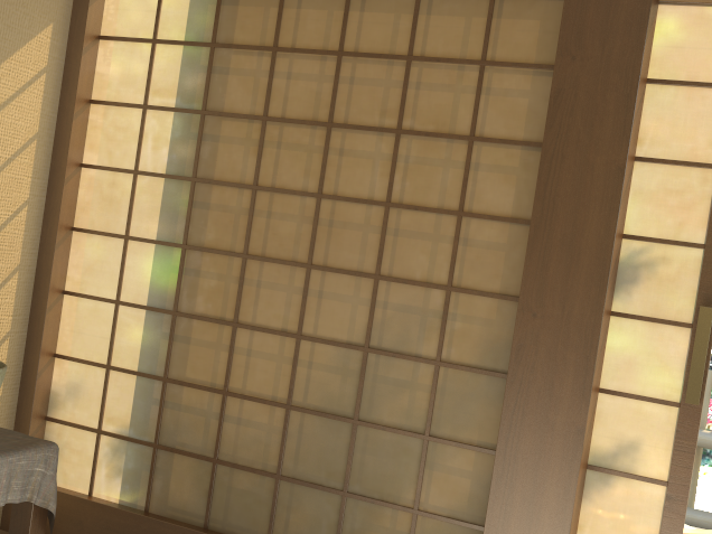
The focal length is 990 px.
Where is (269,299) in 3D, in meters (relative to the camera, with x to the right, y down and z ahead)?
(-0.31, 0.12, 3.53)

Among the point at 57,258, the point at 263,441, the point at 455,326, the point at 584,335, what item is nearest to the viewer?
the point at 584,335

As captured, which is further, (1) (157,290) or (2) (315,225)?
(1) (157,290)

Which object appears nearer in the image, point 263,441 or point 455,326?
point 455,326

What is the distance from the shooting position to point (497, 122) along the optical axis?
3.25 m

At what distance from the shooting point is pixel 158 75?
372cm

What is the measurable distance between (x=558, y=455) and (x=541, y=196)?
2.61 ft

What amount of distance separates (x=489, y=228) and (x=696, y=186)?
2.13 ft

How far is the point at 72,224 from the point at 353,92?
124 centimetres

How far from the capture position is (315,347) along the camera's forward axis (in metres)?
3.46

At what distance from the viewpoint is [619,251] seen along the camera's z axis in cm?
317

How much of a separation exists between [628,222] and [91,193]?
6.55ft

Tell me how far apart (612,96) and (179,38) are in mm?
1615

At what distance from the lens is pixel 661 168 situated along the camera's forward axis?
318 centimetres

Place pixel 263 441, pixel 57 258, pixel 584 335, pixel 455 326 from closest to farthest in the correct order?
pixel 584 335
pixel 455 326
pixel 263 441
pixel 57 258

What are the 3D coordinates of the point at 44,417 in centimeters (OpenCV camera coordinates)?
(-122, 59, 384)

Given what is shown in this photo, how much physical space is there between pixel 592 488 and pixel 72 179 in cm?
220

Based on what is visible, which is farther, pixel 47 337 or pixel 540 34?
pixel 47 337

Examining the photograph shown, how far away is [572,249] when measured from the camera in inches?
121

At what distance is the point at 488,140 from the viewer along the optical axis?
326 cm

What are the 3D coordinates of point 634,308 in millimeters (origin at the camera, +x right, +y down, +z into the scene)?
(884, 132, 3191)

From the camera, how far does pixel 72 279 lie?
12.6 ft

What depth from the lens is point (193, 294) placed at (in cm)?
364
